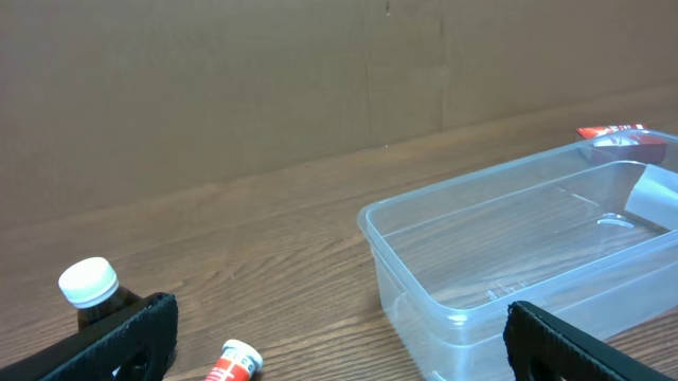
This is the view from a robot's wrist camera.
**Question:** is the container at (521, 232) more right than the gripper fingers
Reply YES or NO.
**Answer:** YES.

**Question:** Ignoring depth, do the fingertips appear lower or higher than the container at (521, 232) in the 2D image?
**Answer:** The fingertips are lower in the 2D image.

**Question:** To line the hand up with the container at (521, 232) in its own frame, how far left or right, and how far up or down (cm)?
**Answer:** Move 18.9 cm to the right and 12.4 cm down.

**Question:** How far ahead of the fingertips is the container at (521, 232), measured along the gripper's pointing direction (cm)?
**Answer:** It's 23.3 cm.

